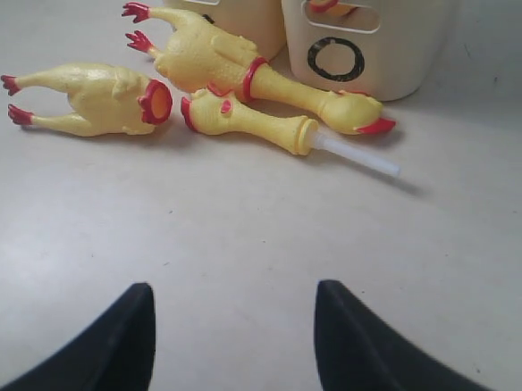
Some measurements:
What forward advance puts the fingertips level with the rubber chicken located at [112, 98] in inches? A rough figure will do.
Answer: 15 in forward.
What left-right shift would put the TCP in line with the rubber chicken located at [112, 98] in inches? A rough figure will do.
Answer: 5 in left or so.
